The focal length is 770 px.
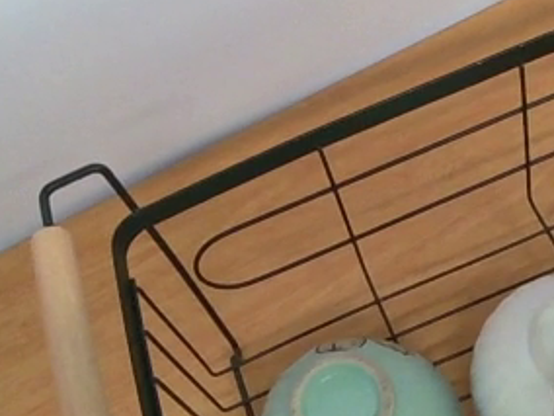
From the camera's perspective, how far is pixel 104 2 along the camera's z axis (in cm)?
49.4

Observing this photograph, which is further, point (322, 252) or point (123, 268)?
point (322, 252)

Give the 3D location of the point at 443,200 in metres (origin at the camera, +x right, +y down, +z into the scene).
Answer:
(0.115, -0.005, 0.517)

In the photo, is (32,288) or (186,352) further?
(32,288)

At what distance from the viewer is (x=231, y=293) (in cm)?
53.0

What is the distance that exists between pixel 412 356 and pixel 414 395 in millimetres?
32

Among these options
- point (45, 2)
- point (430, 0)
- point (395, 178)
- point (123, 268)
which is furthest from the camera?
point (430, 0)

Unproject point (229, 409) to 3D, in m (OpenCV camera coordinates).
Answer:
(-0.029, 0.126, 0.476)

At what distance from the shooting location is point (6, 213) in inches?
23.47

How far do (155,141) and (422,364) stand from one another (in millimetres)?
285

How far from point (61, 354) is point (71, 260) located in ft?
0.150

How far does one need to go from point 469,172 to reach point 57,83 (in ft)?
0.942

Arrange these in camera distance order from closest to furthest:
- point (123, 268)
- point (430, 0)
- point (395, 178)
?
point (123, 268) < point (395, 178) < point (430, 0)

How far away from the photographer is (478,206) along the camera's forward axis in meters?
0.516

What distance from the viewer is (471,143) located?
21.54 inches

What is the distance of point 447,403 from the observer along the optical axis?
40.8cm

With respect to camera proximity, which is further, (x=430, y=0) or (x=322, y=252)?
(x=430, y=0)

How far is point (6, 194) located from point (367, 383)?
32.9 cm

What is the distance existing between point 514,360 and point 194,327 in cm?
22.5

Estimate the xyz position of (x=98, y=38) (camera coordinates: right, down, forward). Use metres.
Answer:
(-0.114, -0.109, 0.511)

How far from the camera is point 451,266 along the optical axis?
1.631 feet

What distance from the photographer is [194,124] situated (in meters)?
0.600

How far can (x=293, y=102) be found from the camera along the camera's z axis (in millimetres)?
622
